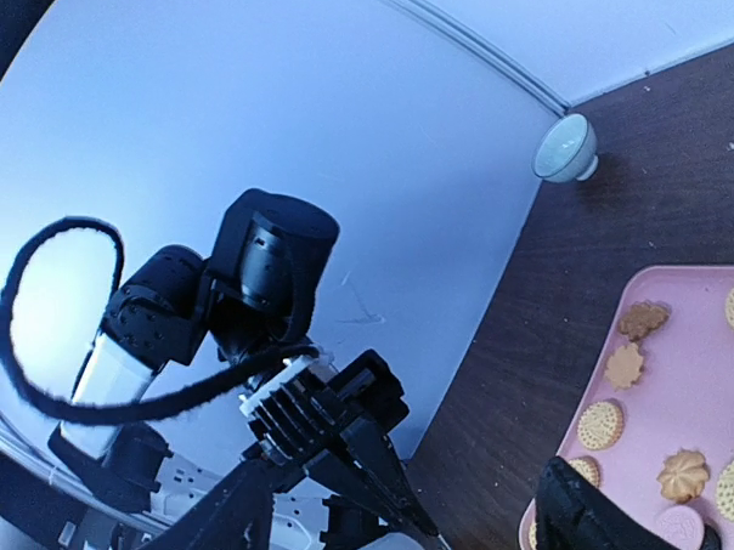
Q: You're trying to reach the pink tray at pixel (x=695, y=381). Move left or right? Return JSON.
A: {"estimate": "right"}
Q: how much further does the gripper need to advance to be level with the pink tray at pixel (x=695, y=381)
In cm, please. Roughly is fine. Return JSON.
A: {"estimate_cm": 14}
